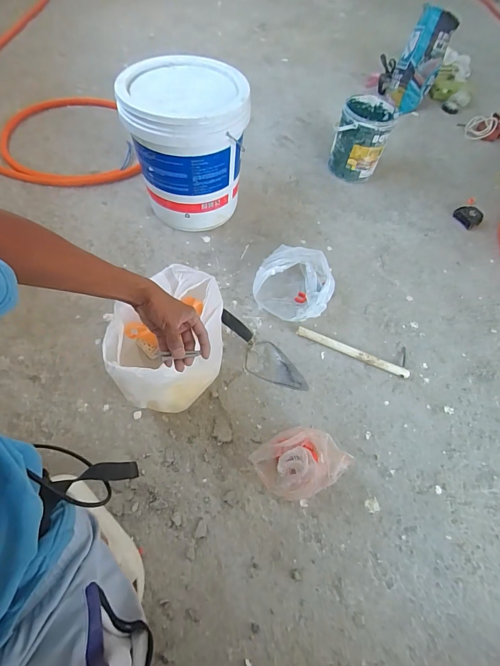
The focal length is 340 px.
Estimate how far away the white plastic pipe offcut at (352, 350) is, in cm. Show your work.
Endpoints: (297, 330), (409, 376)
Actual span ≈ 29.2 cm
Apparent span = √((409 - 297)² + (376 - 330)²) = 121 px
Depth = focal length × actual span / apparent span = 340 × 29.2 / 121 = 82.0 cm
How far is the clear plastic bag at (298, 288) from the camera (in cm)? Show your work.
Endpoints: (252, 283), (335, 283)
Actual span ≈ 21.1 cm
Apparent span = 335 - 252 = 83 px
Depth = focal length × actual span / apparent span = 340 × 21.1 / 83 = 86.4 cm
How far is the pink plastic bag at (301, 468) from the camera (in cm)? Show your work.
Endpoints: (265, 485), (333, 440)
Actual span ≈ 15.4 cm
Apparent span = √((333 - 265)² + (485 - 440)²) = 82 px
Depth = focal length × actual span / apparent span = 340 × 15.4 / 82 = 63.9 cm
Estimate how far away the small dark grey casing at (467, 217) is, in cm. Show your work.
Endpoints: (458, 207), (478, 226)
Actual span ≈ 8.7 cm
Apparent span = √((478 - 458)² + (226 - 207)²) = 28 px
Depth = focal length × actual span / apparent span = 340 × 8.7 / 28 = 105.6 cm
